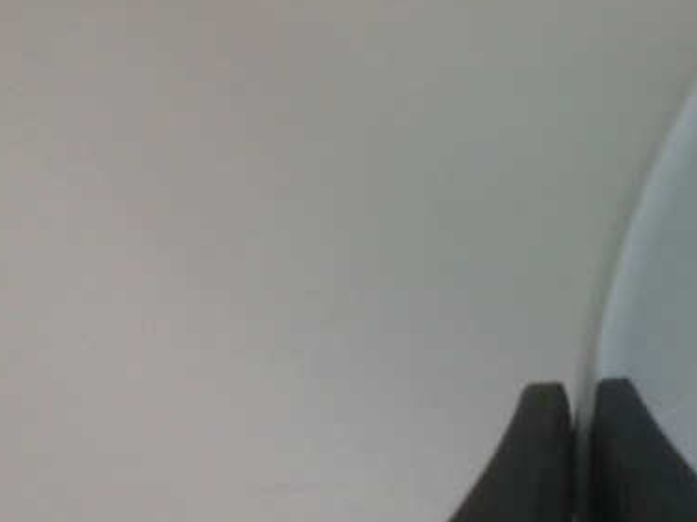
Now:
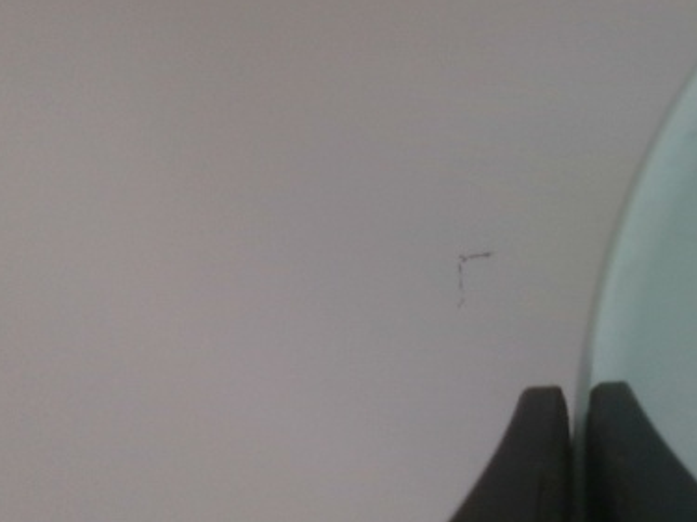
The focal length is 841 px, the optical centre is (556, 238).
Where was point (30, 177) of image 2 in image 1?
out of view
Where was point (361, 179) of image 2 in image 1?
out of view
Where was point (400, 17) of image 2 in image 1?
out of view
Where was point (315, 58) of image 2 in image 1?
out of view
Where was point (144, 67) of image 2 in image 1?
out of view
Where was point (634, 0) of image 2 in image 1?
out of view
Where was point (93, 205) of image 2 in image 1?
out of view
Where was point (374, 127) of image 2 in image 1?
out of view
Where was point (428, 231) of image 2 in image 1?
out of view
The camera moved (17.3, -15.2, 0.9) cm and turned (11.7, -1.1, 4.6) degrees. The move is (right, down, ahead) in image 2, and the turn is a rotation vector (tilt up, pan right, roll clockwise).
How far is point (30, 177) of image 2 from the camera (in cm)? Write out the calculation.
In image 1: out of view, so can't triangulate
Depth ≈ 20.4 cm
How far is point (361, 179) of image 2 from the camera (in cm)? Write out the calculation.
In image 1: out of view, so can't triangulate
Depth ≈ 21.1 cm
